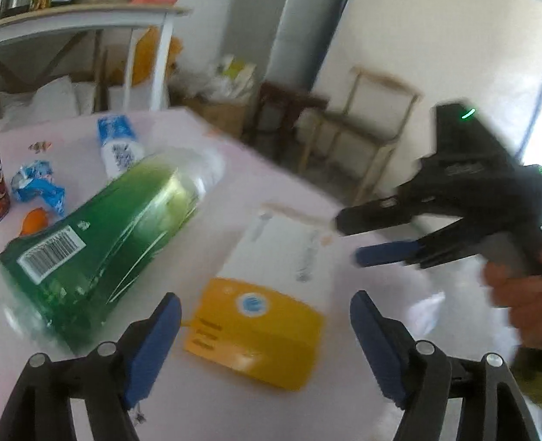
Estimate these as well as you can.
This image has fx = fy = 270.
the point at (380, 211) range from camera	0.142 m.
the green bottle at (101, 250) → the point at (380, 211) length	0.148 m.
the point at (252, 92) / the point at (66, 220) distance	1.758 m.
greater camera distance (the point at (252, 92), the green bottle at (101, 250))	The point at (252, 92).
the point at (124, 105) depth	1.056 m.
Euclidean the point at (106, 420)–the point at (233, 388)	0.094 m.
